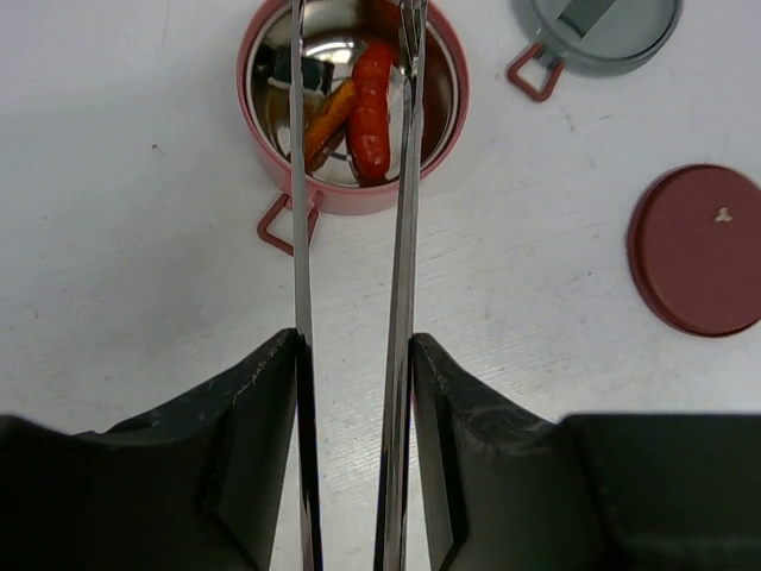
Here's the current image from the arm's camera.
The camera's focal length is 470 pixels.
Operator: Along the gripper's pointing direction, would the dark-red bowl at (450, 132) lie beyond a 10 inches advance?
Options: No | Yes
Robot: No
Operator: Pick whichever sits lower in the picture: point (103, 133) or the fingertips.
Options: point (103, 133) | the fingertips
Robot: the fingertips
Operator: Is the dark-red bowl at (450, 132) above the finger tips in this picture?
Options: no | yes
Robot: yes
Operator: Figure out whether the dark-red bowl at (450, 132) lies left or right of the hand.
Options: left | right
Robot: right
